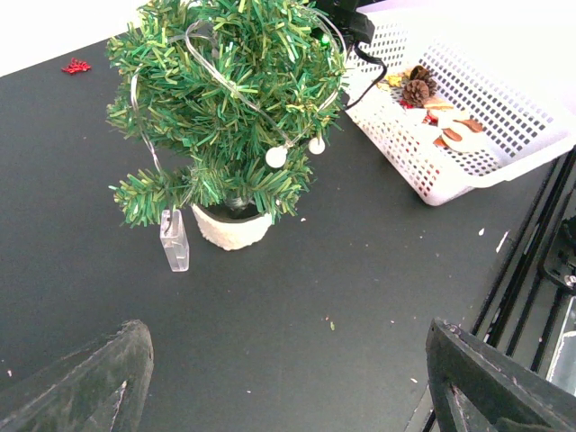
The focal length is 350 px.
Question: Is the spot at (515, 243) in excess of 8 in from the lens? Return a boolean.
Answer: True

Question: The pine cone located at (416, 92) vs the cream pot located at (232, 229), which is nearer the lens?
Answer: The cream pot.

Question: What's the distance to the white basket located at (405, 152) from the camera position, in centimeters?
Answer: About 48.1 cm.

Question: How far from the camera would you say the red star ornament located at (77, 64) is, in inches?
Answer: About 21.9 in.

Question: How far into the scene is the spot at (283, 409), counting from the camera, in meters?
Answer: About 0.331 m.

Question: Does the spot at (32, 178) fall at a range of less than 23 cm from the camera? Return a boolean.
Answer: False

